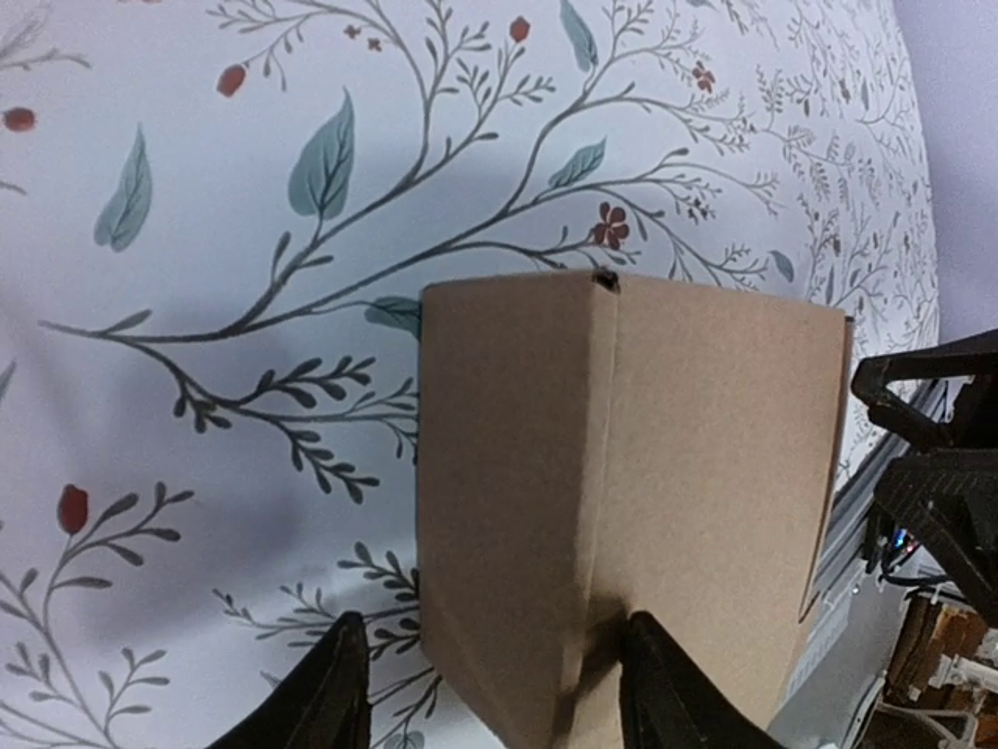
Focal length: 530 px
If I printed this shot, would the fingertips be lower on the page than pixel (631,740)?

no

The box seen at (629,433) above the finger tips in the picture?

yes

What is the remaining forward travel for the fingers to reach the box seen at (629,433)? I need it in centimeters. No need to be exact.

roughly 1 centimeter

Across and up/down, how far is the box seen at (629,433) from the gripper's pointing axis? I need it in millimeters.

right 22 millimeters, up 41 millimeters

